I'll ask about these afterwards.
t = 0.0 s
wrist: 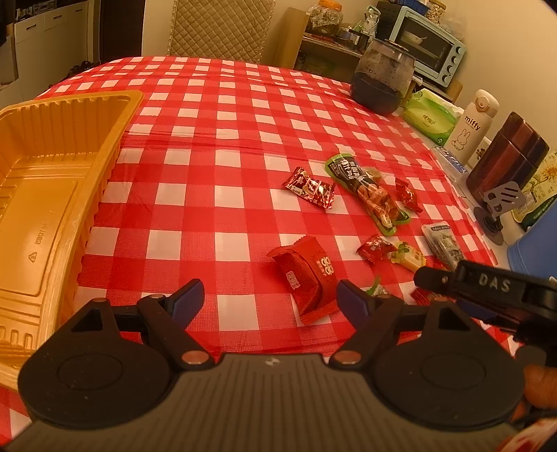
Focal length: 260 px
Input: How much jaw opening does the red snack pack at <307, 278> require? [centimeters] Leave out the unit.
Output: 3.6
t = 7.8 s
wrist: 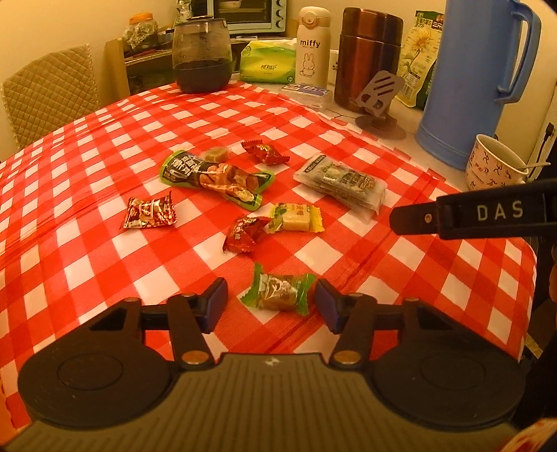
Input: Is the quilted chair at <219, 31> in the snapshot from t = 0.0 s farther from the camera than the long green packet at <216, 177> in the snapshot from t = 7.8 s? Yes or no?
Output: yes
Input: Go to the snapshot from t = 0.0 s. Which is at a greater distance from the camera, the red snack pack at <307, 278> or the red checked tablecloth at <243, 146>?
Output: red checked tablecloth
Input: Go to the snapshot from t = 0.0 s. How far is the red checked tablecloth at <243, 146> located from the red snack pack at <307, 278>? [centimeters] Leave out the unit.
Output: 18.2
